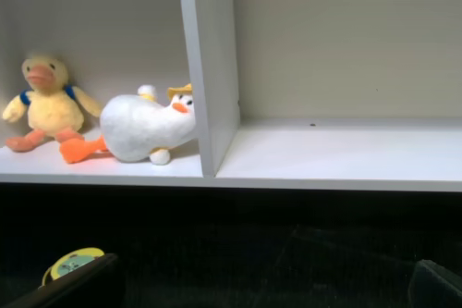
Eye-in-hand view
Prompt: Tell me how far into the scene the yellow duck at (52, 101) sits, measured from the camera.
Response: 40.1 centimetres

Prompt: how far left or right do the fingers have to go to be in line with the white duck at (146, 129)
Response: Left 13.8 centimetres

Prompt: does the tool need to go right to center on the yellow duck at (52, 101)
Response: No

Prompt: Along the gripper's forward direction, how far do the fingertips have left to the white duck at (146, 129)?
Response: 24.0 centimetres

